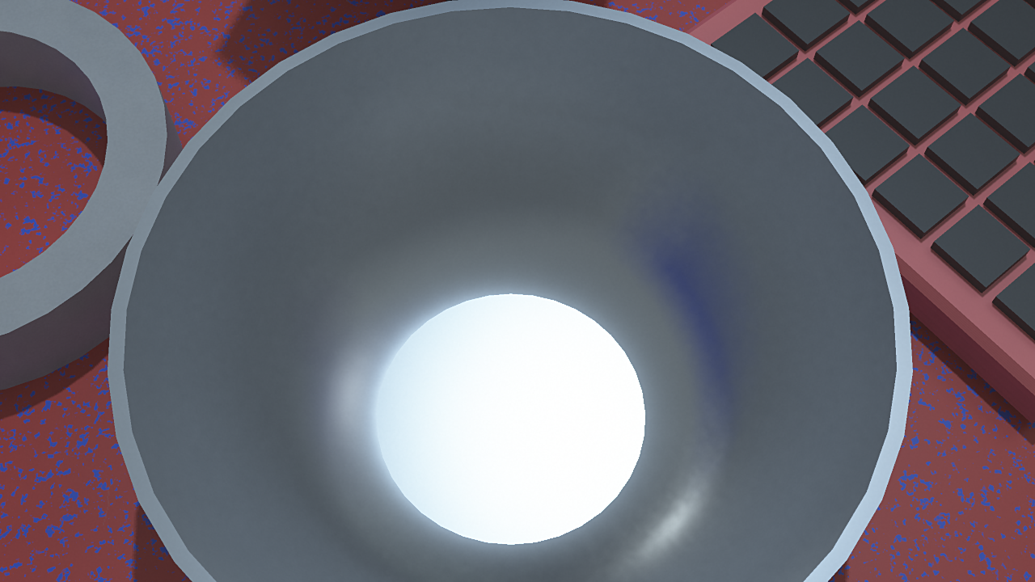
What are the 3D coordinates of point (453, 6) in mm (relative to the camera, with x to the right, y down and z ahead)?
(-14, -63, 285)

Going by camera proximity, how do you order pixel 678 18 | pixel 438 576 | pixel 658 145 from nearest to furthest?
1. pixel 438 576
2. pixel 658 145
3. pixel 678 18

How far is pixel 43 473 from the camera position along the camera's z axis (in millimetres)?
296

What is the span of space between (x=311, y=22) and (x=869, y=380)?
186 millimetres

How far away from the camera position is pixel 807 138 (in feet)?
0.887

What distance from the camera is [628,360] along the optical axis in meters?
0.305

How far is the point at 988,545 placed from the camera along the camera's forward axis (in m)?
0.289

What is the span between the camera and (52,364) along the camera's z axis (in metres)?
0.305

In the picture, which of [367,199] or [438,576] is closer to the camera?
[438,576]

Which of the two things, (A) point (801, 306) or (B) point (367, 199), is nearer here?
(A) point (801, 306)

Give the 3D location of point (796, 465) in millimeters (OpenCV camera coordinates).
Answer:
(58, 36, 268)

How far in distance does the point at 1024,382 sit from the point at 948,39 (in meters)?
0.095

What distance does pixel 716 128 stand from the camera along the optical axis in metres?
0.289

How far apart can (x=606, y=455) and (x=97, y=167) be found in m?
0.152

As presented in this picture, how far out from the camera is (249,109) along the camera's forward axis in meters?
0.275

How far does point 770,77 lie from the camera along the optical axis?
331mm

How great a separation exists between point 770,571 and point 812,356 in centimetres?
5.1
